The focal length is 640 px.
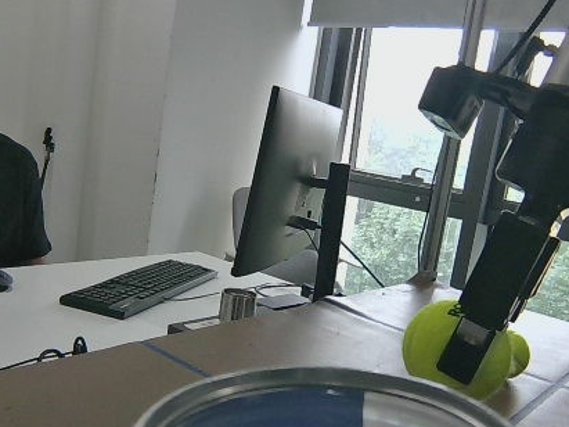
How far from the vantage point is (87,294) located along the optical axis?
124.5 centimetres

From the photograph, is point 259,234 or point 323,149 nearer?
point 259,234

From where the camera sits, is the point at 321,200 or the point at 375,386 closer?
the point at 375,386

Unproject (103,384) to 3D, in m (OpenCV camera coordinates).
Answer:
(-0.188, 0.177, 0.657)

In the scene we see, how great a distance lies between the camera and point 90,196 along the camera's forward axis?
2.660 metres

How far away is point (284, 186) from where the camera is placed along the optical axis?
1160 millimetres

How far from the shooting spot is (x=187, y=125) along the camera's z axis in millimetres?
2545

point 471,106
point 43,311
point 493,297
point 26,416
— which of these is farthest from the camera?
point 43,311

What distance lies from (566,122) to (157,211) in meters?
2.229

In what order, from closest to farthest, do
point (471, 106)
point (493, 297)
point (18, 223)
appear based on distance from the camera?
point (493, 297) < point (471, 106) < point (18, 223)

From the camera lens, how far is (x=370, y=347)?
0.912m

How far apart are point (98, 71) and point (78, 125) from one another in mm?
234

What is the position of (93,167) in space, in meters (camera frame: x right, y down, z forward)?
(-0.785, -0.190, 2.647)

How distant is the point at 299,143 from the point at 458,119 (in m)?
0.762

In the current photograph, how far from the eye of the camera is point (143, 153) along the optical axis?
8.166ft

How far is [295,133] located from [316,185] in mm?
167

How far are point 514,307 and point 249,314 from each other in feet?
2.180

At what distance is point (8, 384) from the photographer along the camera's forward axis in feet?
2.050

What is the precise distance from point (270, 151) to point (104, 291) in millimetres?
481

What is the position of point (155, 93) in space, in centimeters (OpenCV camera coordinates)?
(-48.5, -45.1, 244.2)

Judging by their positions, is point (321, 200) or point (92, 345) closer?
point (92, 345)

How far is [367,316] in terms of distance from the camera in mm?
1068

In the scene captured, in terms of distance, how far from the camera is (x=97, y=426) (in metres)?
0.571
